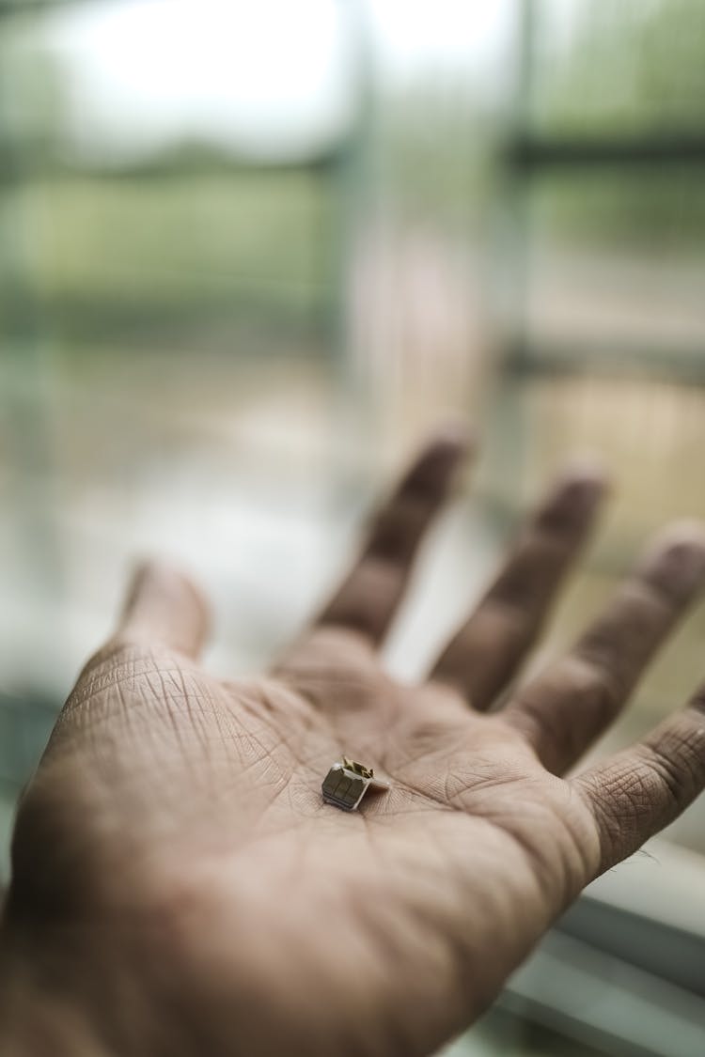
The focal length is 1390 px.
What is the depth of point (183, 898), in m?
0.206
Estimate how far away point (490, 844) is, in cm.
21.1
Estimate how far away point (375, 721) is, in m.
0.249
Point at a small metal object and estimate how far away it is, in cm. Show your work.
Location: (349, 784)
Edges: (322, 792), (383, 779)
Span in pixels = √((383 − 322)² + (792 − 779)²) = 62 px
Physical span ≈ 1.0 cm
Distance from the camera = focal length × physical span / span in pixels = 1390 × 1.0 / 62 = 22.4 cm
